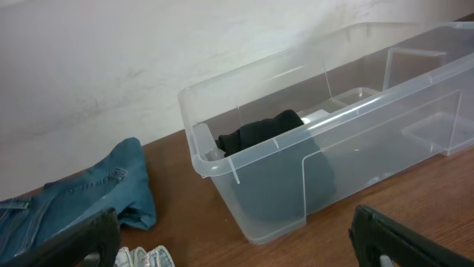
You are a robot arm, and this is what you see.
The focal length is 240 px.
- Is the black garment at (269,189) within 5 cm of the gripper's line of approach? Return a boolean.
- False
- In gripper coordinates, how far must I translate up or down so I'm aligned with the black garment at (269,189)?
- It's 7.9 cm down.
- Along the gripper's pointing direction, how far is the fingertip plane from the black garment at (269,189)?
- I'd say 11.6 cm.
